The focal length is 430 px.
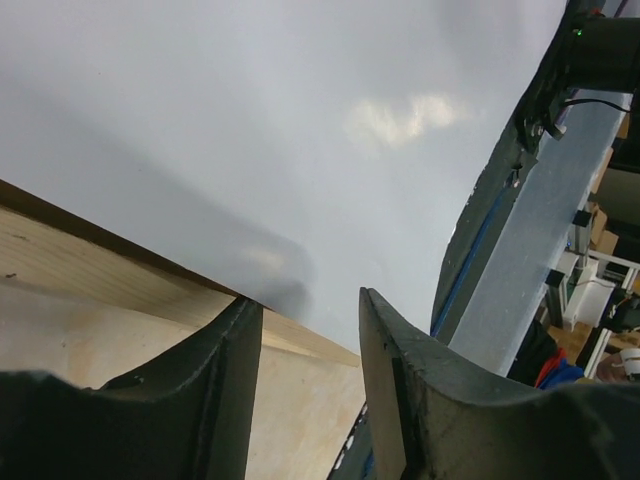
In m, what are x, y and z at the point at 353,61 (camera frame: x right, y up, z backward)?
(0.015, 0.078, -0.190)

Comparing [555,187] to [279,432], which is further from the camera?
[555,187]

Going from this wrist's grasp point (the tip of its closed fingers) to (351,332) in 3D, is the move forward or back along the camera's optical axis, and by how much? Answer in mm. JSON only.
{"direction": "forward", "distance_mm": 94}

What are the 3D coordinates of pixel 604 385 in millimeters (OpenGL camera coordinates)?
(22, -11, -34)

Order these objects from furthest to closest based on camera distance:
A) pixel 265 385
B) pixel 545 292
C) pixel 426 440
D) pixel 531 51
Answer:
pixel 545 292, pixel 531 51, pixel 265 385, pixel 426 440

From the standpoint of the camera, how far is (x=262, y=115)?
153 millimetres

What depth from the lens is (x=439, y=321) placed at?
0.405 meters

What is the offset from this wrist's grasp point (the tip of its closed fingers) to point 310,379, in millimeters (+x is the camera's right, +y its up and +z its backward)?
(-2, -66, -115)

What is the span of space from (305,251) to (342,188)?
0.121ft

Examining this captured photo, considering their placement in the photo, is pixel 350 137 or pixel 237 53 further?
pixel 350 137

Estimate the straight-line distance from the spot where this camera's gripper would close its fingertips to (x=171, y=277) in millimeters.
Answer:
46

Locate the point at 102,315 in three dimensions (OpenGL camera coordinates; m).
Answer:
(-0.072, -0.025, -0.141)

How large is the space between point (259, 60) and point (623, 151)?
16.526ft

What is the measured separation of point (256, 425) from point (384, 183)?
14.8 centimetres

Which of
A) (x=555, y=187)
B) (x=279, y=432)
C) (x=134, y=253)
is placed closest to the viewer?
(x=134, y=253)

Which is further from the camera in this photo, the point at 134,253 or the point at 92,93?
the point at 134,253

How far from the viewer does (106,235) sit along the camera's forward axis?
4.72 inches

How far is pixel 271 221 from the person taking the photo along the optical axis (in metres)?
0.166

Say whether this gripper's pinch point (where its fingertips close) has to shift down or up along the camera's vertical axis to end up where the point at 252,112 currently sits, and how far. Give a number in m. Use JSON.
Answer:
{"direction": "up", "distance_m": 0.064}

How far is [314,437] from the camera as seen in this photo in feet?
0.969

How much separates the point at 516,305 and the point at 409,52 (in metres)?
0.533

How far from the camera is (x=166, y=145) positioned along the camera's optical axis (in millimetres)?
126

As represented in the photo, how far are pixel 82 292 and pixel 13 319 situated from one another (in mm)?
26

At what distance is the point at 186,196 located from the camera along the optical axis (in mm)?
134

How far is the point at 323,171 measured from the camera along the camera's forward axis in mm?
189

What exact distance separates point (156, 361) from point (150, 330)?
0.265ft

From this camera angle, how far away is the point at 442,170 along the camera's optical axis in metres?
0.281
